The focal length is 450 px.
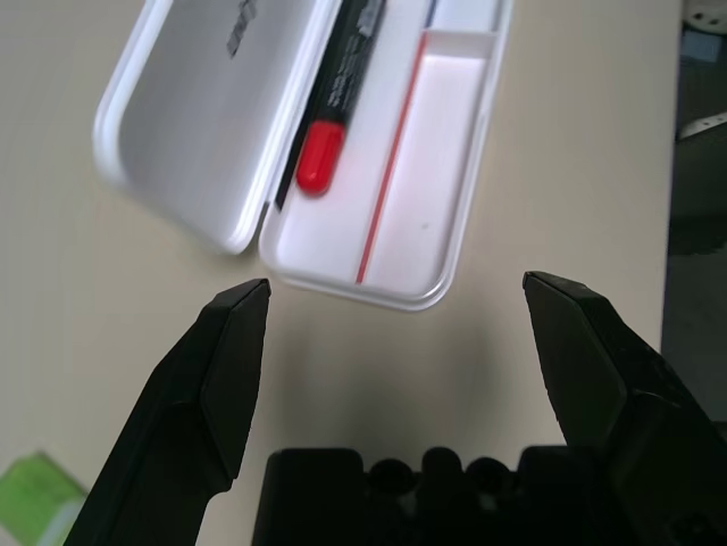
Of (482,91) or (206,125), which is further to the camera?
(482,91)

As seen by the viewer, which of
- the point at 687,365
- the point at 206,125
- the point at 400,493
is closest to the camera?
the point at 400,493

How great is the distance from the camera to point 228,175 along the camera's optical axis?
184 millimetres

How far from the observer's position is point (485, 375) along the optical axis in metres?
0.181

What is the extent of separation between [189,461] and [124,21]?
0.281m

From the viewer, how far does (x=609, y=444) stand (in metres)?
0.080

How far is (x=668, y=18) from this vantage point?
0.219 metres

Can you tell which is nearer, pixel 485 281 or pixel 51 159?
pixel 485 281

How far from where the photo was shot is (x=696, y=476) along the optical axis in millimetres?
67

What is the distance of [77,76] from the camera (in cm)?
25.7

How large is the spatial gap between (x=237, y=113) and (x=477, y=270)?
12.0 cm

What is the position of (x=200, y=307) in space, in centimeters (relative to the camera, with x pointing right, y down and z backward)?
(-7.4, 1.6, -20.6)

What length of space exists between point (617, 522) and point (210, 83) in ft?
0.562

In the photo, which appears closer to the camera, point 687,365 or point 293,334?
point 293,334

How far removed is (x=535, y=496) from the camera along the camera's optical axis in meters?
0.058

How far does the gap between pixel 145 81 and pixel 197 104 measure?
0.090 ft

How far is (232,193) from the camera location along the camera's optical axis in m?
0.188

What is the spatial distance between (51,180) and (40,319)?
0.076 metres

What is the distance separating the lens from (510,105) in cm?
21.7

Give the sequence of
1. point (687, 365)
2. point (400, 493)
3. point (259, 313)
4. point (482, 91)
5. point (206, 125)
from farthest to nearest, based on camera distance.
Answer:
point (687, 365)
point (482, 91)
point (206, 125)
point (259, 313)
point (400, 493)

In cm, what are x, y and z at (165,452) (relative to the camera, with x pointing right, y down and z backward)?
(-3.3, 3.0, -7.4)

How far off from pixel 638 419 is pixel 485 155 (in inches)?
6.23

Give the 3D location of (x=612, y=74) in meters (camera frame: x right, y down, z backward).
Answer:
(0.119, -0.094, -0.214)
